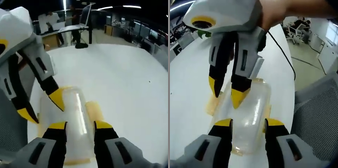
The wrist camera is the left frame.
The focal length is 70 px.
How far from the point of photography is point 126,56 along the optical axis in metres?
0.453

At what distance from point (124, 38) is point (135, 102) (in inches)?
203.72

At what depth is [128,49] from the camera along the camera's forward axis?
0.561 meters

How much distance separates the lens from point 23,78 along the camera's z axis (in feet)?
0.838

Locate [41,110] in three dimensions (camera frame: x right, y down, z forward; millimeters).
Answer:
(-147, 90, 214)

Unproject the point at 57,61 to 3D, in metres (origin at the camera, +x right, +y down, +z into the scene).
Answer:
(-0.157, -0.137, 0.405)

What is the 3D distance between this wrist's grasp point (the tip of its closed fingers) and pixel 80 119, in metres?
0.086

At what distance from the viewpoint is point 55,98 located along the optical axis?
0.109 m

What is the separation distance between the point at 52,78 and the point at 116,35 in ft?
16.916

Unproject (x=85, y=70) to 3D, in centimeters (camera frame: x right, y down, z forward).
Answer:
(0.6, -6.2, 33.8)

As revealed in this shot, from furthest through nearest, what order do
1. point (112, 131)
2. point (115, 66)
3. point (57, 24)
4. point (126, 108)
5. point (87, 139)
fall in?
point (57, 24) → point (115, 66) → point (126, 108) → point (87, 139) → point (112, 131)

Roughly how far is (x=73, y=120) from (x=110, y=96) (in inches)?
5.82

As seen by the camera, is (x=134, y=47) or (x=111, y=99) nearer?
(x=111, y=99)

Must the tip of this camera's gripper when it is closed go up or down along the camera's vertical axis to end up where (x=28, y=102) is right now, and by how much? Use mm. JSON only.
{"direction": "up", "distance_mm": 27}

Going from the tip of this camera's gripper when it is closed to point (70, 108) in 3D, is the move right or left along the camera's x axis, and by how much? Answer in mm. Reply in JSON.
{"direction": "left", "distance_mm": 45}

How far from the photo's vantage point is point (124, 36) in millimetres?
3560

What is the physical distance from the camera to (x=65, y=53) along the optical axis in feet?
1.524

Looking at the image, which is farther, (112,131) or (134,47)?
(134,47)

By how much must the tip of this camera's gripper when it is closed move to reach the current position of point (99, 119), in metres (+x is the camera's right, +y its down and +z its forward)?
(0.044, 0.045, 0.071)

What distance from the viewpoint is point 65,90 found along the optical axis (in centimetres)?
26.7

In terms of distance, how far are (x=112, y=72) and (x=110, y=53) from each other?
8.76 inches

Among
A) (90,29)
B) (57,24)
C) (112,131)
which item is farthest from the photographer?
(57,24)

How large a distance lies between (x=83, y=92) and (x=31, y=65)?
0.652 feet

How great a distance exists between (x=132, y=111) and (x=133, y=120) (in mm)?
34

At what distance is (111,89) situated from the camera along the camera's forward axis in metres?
0.268

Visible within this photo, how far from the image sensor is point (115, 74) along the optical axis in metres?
0.322

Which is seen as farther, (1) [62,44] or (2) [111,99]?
(1) [62,44]
